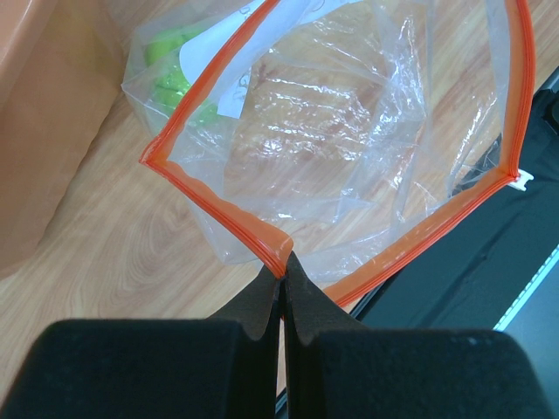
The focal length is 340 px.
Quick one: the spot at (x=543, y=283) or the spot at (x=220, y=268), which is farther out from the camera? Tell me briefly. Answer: The spot at (x=543, y=283), by depth.
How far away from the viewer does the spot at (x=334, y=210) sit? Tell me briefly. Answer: 30.8 centimeters or so.
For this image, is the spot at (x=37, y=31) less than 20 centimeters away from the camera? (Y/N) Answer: Y.
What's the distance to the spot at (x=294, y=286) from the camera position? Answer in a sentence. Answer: It's 10.1 centimeters away.
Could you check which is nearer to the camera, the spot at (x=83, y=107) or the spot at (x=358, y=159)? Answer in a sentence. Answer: I'd say the spot at (x=83, y=107).
